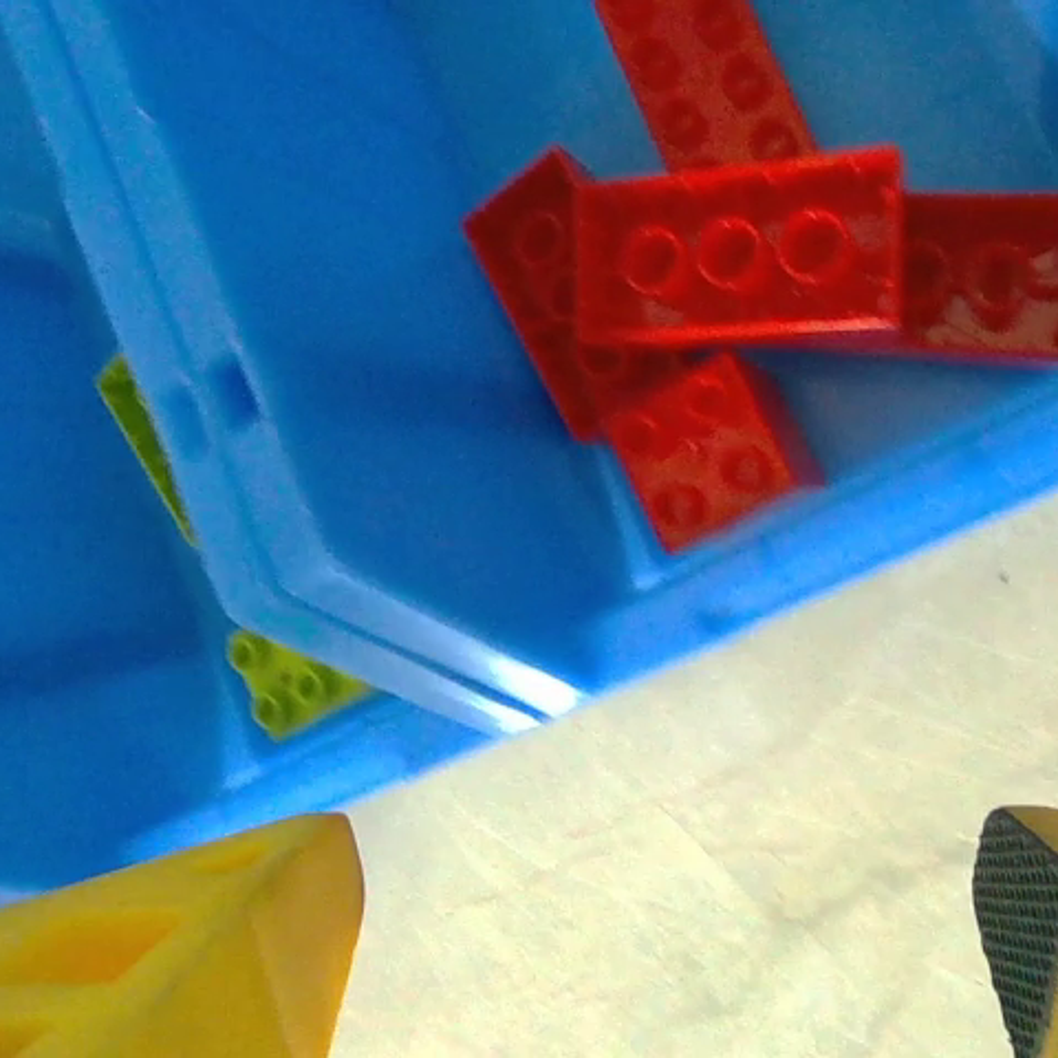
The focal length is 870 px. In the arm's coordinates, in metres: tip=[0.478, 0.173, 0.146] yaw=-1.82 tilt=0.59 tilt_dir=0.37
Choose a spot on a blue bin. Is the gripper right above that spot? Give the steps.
Blue bin: at (402, 265)
Spot straight below the gripper: (853, 679)
Offset right in the image ≈ -0.082 m
Offset up in the image ≈ 0.093 m
Image right, in the arm's axes = (cos(yaw), sin(yaw)) = (cos(-1.82), sin(-1.82)) = (-0.247, -0.969)
Image up, in the arm's axes = (-sin(yaw), cos(yaw)) = (0.969, -0.247)
Move = offset right · image right + offset up · image up = -0.082 · (-0.247, -0.969) + 0.093 · (0.969, -0.247) = (0.110, 0.056) m
Target = tip + move = (0.478, 0.173) + (0.110, 0.056) = (0.588, 0.229) m
Length of the move = √(0.110² + 0.056²) = 0.123 m
Lined up (within 0.02 m)? 0.123 ≥ 0.02, so no
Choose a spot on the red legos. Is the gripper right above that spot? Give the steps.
Red legos: at (730, 254)
Spot straight below the gripper: (853, 679)
Offset right in the image ≈ -0.013 m
Offset up in the image ≈ 0.089 m
Image right, in the arm's axes = (cos(yaw), sin(yaw)) = (cos(-1.82), sin(-1.82)) = (-0.247, -0.969)
Image up, in the arm's axes = (-sin(yaw), cos(yaw)) = (0.969, -0.247)
Move = offset right · image right + offset up · image up = -0.013 · (-0.247, -0.969) + 0.089 · (0.969, -0.247) = (0.089, -0.009) m
Target = tip + move = (0.478, 0.173) + (0.089, -0.009) = (0.567, 0.164) m
Length of the move = √(0.089² + (-0.009)²) = 0.089 m
Lined up (within 0.02 m)? 0.089 ≥ 0.02, so no
